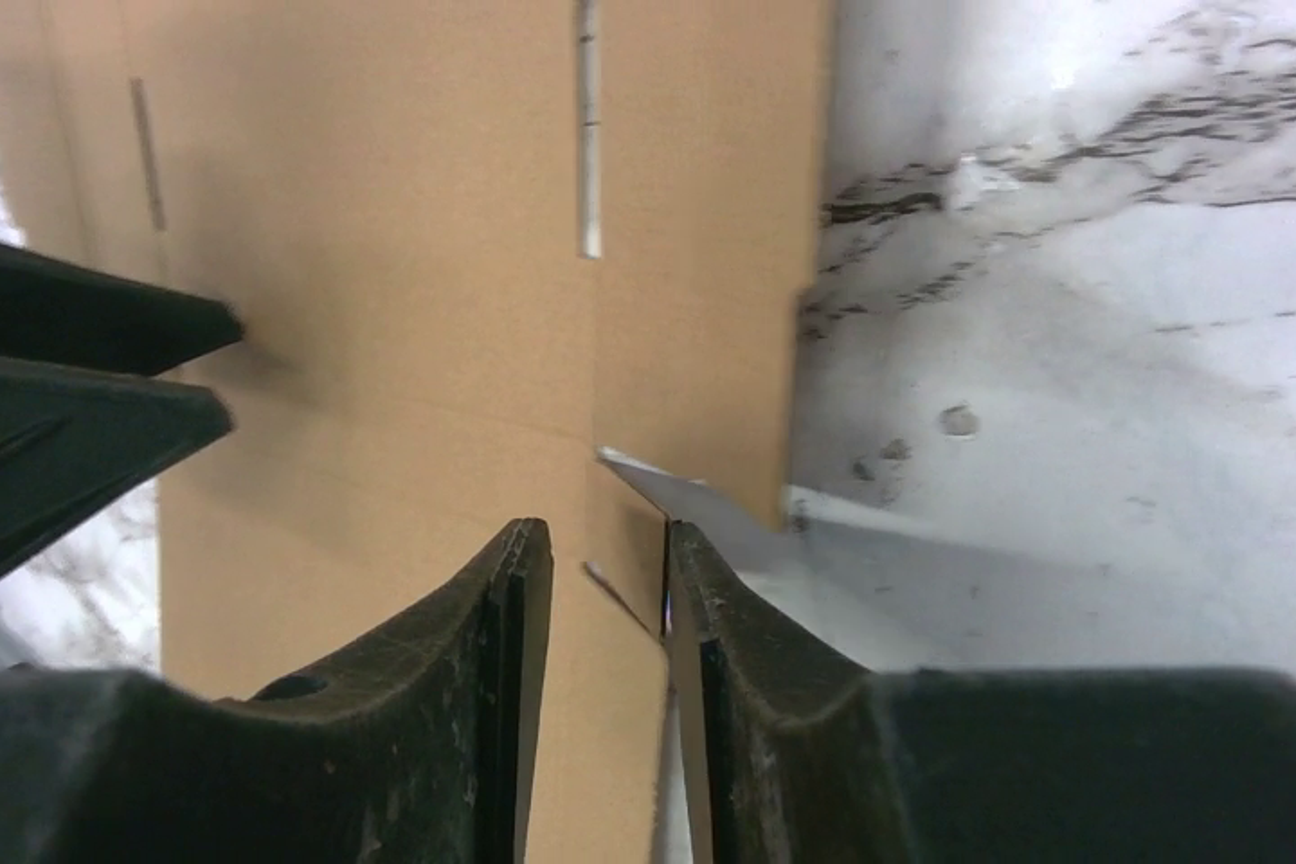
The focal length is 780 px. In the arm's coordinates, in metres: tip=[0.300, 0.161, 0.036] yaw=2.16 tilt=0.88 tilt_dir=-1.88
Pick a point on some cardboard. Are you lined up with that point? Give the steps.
Cardboard: at (297, 161)
Spot straight below the gripper: (674, 505)
Error right in the picture ≈ -0.126 m
Error up in the picture ≈ 0.079 m
Picture right, in the arm's axes = (cos(yaw), sin(yaw)) = (cos(2.16), sin(2.16)) = (-0.556, 0.831)
Picture up, in the arm's axes = (-sin(yaw), cos(yaw)) = (-0.831, -0.556)
Move = error right × picture right + error up × picture up = -0.126 × (-0.556, 0.831) + 0.079 × (-0.831, -0.556) = (0.004, -0.149) m
New position = tip + move = (0.300, 0.161) + (0.004, -0.149) = (0.304, 0.012) m
Distance to move = √(0.004² + (-0.149)²) = 0.149 m
Lined up (within 0.02 m)? 0.149 ≥ 0.02, so no
